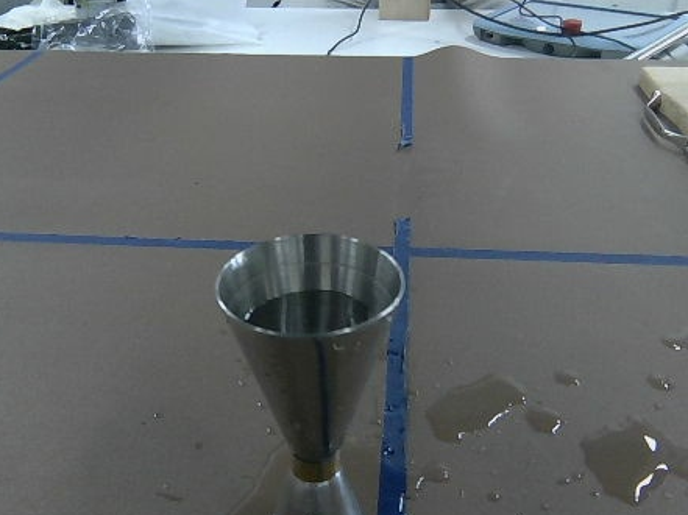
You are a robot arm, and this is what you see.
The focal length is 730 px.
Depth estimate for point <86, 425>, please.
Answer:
Approximately 304 millimeters.
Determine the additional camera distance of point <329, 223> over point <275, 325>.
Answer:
Approximately 251 millimeters.
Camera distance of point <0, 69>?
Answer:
Approximately 743 millimeters.
